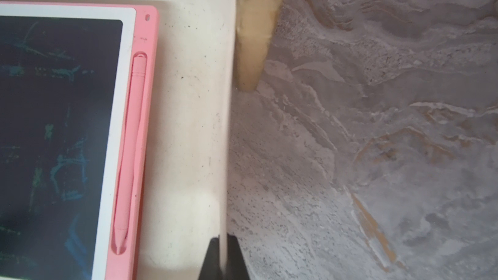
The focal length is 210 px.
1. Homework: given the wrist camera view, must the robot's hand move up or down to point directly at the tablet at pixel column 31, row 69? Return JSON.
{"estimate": "up"}
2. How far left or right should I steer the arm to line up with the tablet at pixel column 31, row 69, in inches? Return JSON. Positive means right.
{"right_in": -5.2}
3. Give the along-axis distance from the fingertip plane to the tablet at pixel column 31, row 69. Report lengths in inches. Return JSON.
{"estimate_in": 3.3}
